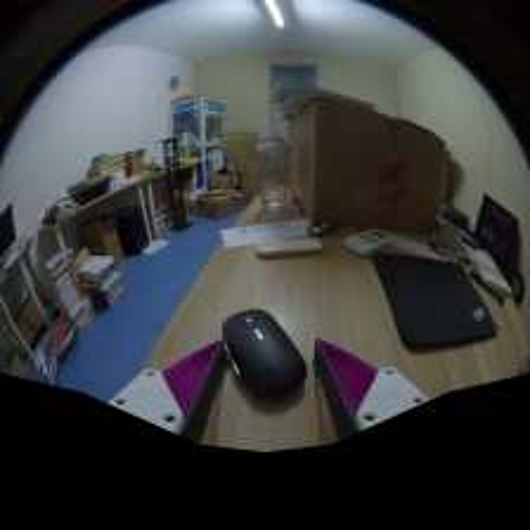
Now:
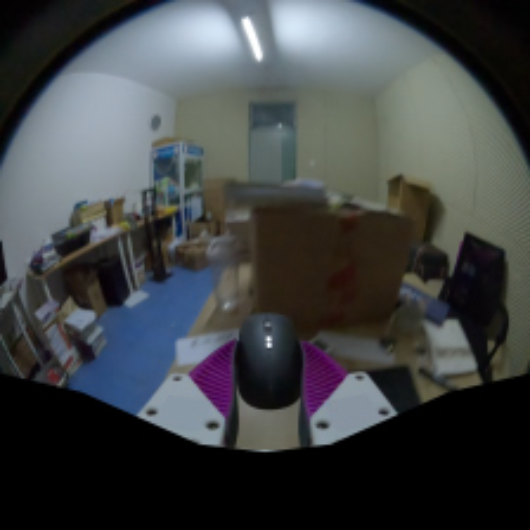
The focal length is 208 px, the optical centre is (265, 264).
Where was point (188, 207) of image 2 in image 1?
[209, 159]
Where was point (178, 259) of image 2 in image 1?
[199, 209]
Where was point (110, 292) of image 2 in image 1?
[128, 242]
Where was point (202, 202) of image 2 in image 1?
[223, 155]
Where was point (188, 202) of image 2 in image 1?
[209, 155]
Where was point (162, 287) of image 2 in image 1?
[182, 235]
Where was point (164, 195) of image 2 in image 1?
[184, 148]
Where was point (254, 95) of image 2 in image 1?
[274, 58]
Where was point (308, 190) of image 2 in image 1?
[356, 99]
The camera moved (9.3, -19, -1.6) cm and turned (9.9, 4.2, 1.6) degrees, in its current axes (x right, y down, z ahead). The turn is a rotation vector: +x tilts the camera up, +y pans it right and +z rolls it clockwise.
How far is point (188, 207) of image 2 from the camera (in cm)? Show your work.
In image 1: (209, 159)
Lens distortion: too large to triangulate
Estimated depth ≈ 310.2 cm
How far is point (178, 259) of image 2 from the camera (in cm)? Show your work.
In image 1: (199, 209)
Lens distortion: too large to triangulate
Estimated depth ≈ 272.3 cm
